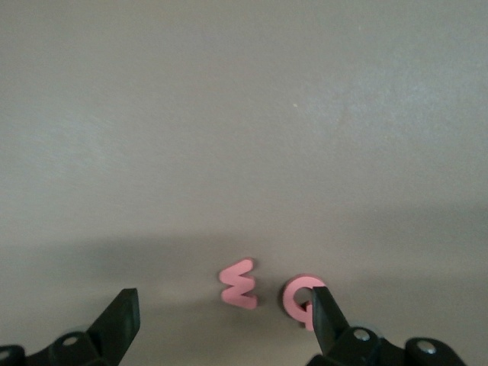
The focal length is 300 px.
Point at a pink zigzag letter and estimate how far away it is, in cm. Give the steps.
Pixel: (241, 284)
Endpoints: (235, 263), (240, 306)
Span in pixels = sqrt((240 - 235)^2 + (306 - 263)^2) = 43 px
True span ≈ 3.2 cm
Depth = focal length * true span / span in pixels = 300 * 3.2 / 43 = 22.3 cm
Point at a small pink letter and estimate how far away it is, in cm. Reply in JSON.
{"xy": [300, 313], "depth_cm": 20.9}
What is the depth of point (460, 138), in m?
0.207
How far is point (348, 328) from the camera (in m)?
0.113
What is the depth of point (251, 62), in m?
0.215
